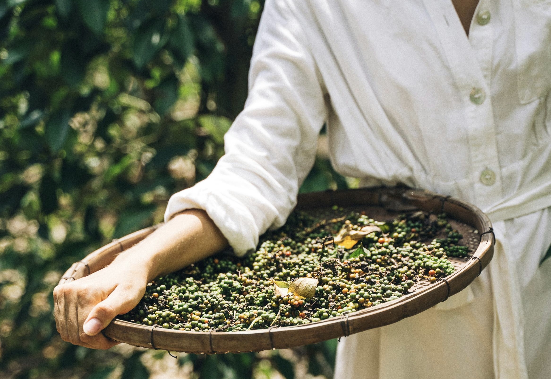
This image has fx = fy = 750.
The camera is separated from the woven bamboo basket at (327, 326) by 80.5cm.
Between point (358, 116) and point (101, 314), the more distant from the lens is point (358, 116).
Measured point to point, point (164, 235) and the woven bamboo basket at (327, 326) are 24.6cm apart.
In camera coordinates, point (292, 29) has a depth of 104.6cm.
From point (358, 116) to point (101, 314) it is 45.4cm.
The estimated depth of point (164, 235) from the camera is 92.6cm.
